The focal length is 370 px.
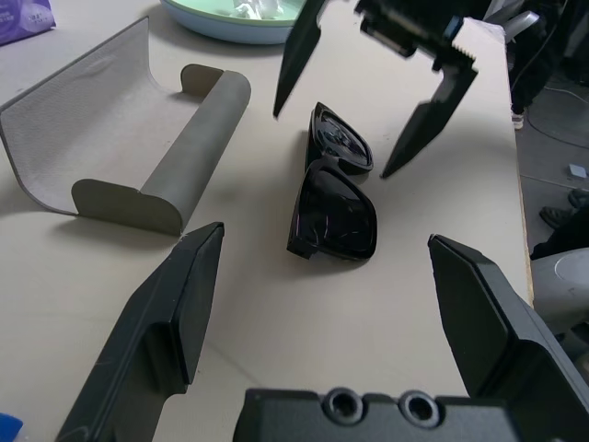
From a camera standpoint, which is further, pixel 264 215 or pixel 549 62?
pixel 549 62

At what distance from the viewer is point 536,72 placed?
5.115 ft

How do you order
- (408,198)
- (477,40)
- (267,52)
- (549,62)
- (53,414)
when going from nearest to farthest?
(53,414), (408,198), (267,52), (477,40), (549,62)

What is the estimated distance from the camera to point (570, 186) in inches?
64.78

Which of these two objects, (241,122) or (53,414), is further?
(241,122)

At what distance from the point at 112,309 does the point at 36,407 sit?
4.6 centimetres

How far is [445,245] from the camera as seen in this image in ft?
0.376

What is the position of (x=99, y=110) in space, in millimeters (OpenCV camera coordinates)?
(-133, -78, 249)

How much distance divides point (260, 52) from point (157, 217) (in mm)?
277

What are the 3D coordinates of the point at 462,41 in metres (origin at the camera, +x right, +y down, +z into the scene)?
(0.256, -0.275, 0.546)

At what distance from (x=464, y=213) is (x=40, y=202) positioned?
10.72 inches

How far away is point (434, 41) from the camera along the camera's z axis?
199 mm

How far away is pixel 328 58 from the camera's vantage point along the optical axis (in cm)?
42.0

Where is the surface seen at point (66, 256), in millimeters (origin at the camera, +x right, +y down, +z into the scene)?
(-117, 17, 187)

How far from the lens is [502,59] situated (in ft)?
1.709

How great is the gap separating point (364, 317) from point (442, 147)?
0.647 ft

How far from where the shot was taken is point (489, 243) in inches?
9.55

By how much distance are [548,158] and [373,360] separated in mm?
2073

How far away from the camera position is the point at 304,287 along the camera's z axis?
0.647ft

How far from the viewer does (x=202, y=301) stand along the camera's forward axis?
101 mm

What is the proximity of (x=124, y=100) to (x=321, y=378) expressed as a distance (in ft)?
0.804

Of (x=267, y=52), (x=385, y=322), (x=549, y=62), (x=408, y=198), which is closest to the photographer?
(x=385, y=322)

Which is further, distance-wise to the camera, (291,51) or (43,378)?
(291,51)
